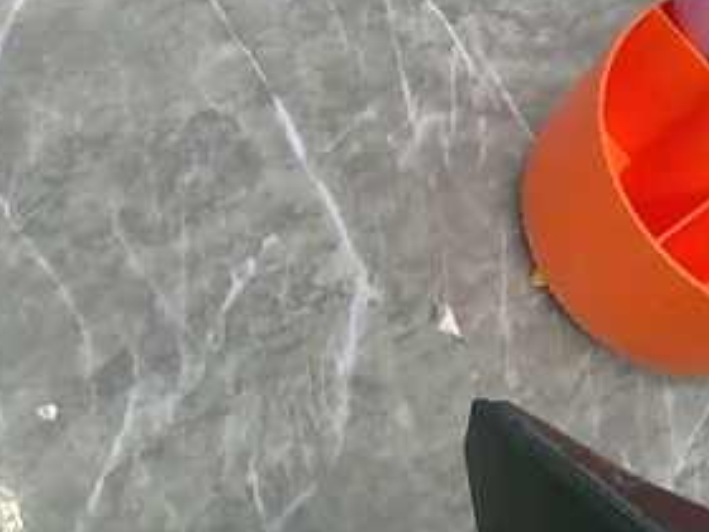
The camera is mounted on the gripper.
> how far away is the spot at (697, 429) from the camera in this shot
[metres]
0.469 metres
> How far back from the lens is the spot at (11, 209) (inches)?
15.7 inches
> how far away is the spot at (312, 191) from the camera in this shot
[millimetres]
444 millimetres
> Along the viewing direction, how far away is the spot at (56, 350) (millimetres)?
389 millimetres
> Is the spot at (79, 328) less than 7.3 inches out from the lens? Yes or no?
no
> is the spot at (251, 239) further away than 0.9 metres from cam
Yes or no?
no
